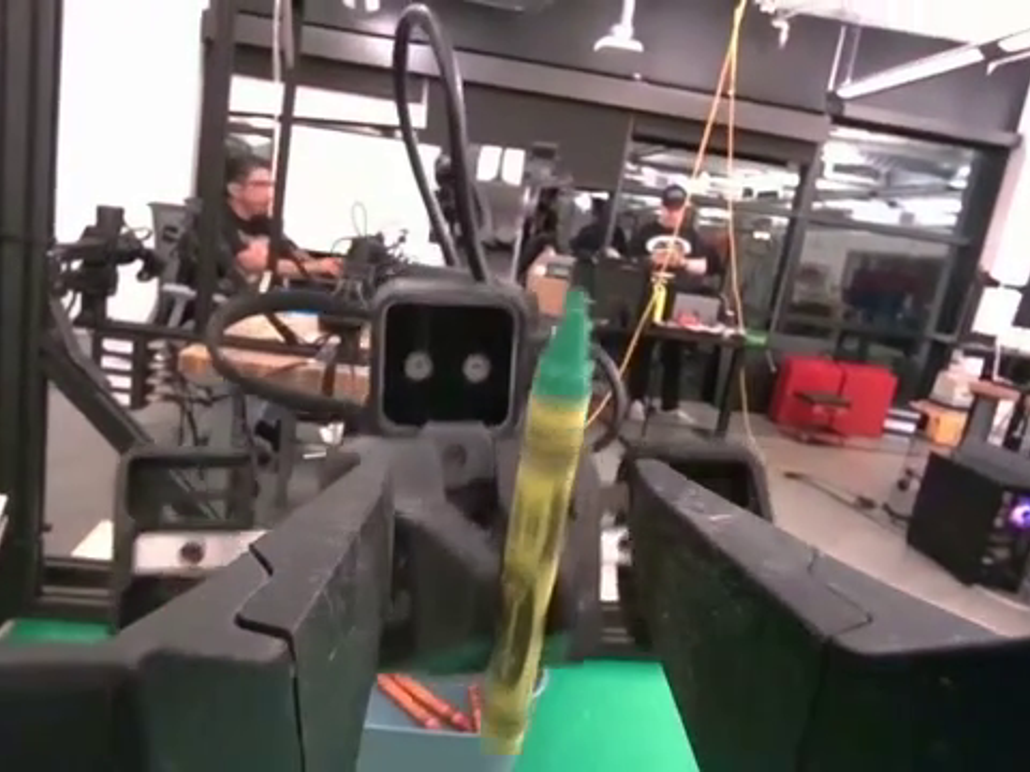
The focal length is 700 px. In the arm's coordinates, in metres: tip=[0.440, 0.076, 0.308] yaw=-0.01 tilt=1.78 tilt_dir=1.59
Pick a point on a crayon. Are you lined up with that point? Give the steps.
Crayon: pixel (541, 494)
Spot straight below the gripper: (522, 527)
Offset right in the picture ≈ 0.001 m
Offset up in the picture ≈ -0.005 m, ignoring height (the point only appears above the landing spot because of the viewpoint)
Picture right, in the arm's axes = (cos(yaw), sin(yaw)) = (cos(-0.01), sin(-0.01)) = (1.000, -0.010)
Picture up, in the arm's axes = (-sin(yaw), cos(yaw)) = (0.010, 1.000)
Move = offset right × picture right + offset up × picture up = 0.001 × (1.000, -0.010) + (-0.005) × (0.010, 1.000) = (0.001, -0.005) m
Target = tip + move = (0.440, 0.076) + (0.001, -0.005) = (0.441, 0.071) m
Length of the move = √(0.001² + (-0.005)²) = 0.005 m
Lined up (within 0.02 m)? 0.005 < 0.02, so yes
